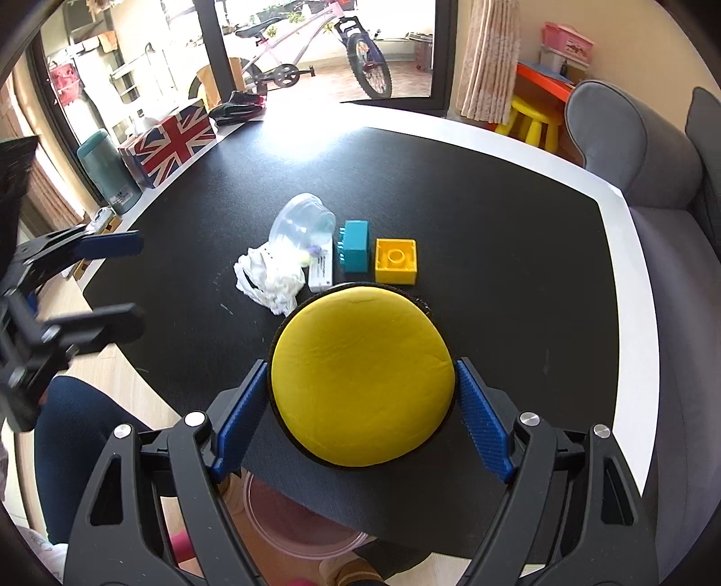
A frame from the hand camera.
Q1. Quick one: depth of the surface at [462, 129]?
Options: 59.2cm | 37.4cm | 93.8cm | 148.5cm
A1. 37.4cm

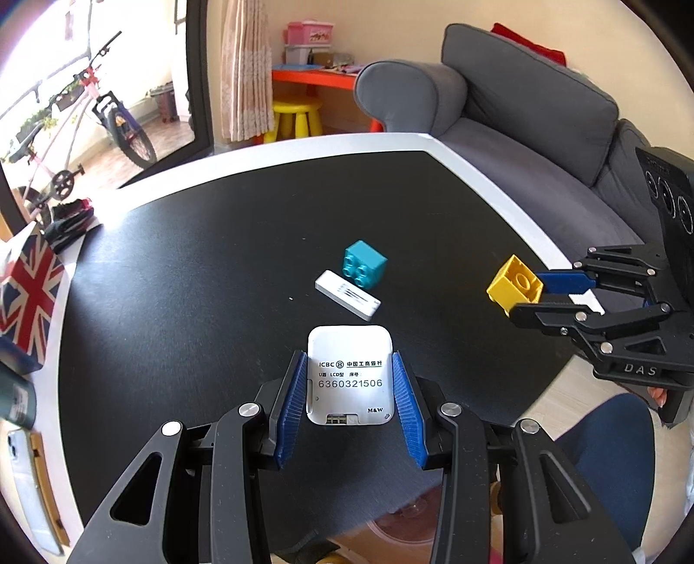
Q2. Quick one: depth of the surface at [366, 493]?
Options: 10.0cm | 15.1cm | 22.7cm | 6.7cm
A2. 15.1cm

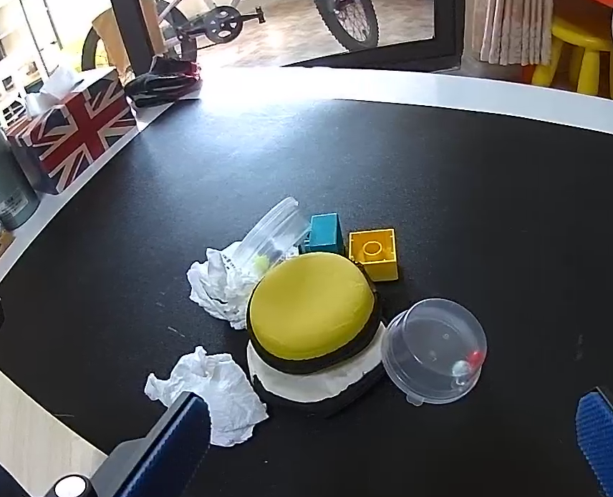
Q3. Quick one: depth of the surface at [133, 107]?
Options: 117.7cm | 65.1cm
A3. 65.1cm

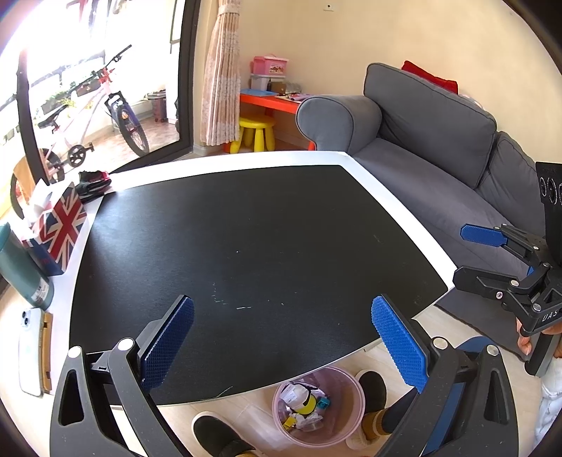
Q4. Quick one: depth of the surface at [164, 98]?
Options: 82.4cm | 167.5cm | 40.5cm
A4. 167.5cm

